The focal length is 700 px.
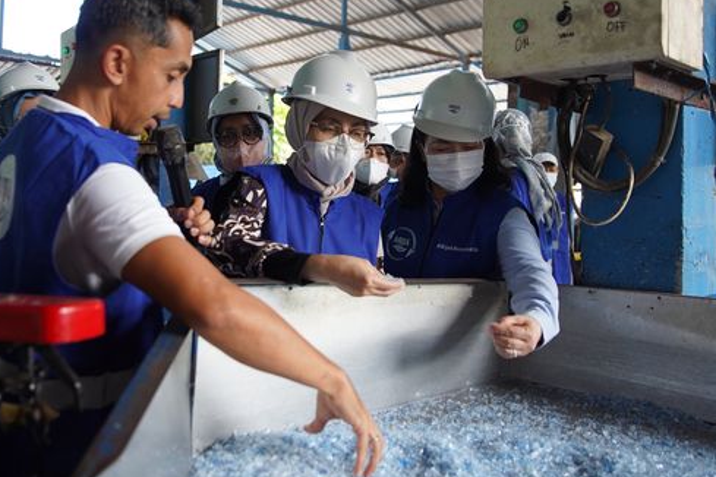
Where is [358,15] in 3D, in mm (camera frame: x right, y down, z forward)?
(-6, -4084, 12699)

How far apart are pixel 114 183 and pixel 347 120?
1.33m

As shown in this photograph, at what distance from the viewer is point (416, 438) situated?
165 cm

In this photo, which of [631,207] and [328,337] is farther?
[631,207]

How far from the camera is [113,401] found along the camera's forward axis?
136cm

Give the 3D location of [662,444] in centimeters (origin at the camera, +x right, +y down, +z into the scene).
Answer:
(72, 49, 174)

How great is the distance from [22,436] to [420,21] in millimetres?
11786

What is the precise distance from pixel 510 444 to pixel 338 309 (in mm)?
506

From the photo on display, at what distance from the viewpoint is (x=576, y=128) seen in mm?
2481

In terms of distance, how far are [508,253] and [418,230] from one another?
16.5 inches

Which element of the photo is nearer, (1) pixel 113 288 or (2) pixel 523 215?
(1) pixel 113 288

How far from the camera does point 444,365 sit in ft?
6.86

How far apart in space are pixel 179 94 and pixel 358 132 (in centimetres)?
102

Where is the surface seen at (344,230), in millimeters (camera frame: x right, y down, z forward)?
(-47, -29, 2421)

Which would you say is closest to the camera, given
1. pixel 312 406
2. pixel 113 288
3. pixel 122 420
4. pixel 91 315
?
pixel 91 315

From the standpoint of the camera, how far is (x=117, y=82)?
4.26 feet

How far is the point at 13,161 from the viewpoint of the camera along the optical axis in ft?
3.92

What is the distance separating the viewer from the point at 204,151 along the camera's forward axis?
65.6 feet

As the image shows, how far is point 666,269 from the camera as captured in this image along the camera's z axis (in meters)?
2.32

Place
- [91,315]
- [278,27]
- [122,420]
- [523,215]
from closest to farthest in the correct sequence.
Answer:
[91,315], [122,420], [523,215], [278,27]

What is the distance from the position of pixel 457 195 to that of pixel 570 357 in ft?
2.09

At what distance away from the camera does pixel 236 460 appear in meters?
1.40
